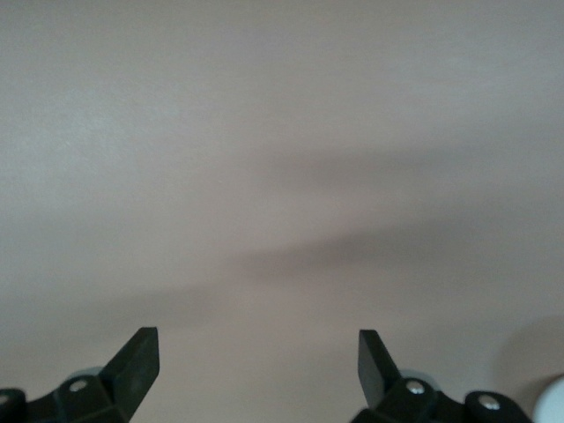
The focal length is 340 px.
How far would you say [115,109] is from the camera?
277 millimetres

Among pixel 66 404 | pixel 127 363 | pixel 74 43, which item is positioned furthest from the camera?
pixel 74 43

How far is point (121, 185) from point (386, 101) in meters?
0.236

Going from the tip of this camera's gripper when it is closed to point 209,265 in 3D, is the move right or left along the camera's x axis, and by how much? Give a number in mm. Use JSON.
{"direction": "left", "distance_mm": 57}

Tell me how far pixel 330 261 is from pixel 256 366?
12.7 cm

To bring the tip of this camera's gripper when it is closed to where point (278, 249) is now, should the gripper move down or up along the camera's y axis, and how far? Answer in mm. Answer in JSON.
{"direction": "up", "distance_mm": 26}

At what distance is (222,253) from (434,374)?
0.246m

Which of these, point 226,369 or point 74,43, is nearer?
point 74,43

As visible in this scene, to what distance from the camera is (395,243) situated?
1.027ft

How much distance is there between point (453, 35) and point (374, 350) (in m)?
0.272

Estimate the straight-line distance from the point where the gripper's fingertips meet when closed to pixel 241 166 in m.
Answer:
0.164

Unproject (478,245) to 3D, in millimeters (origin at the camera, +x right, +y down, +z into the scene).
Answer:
(183, 31, 318)

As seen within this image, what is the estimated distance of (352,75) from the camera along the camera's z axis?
0.282 meters

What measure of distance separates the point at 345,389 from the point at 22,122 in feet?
1.235

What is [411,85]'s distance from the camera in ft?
0.940

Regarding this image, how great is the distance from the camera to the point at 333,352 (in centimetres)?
33.1

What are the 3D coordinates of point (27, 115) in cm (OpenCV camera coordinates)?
(-20.8, -7.9, 27.4)

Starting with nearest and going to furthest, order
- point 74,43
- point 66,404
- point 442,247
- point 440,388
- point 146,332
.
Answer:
point 66,404 < point 146,332 < point 74,43 < point 442,247 < point 440,388

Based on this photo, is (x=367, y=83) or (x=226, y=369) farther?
(x=226, y=369)

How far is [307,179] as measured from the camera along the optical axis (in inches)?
11.70

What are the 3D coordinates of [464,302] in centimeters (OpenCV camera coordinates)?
(17.5, 8.7, 32.8)

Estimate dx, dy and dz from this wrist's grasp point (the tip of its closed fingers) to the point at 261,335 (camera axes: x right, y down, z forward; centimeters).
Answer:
(-1.1, 5.7, 15.9)

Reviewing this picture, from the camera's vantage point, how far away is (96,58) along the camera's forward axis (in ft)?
0.881

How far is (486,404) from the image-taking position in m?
0.094

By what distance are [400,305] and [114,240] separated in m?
0.270

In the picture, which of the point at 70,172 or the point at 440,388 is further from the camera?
the point at 440,388

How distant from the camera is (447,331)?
0.334 metres
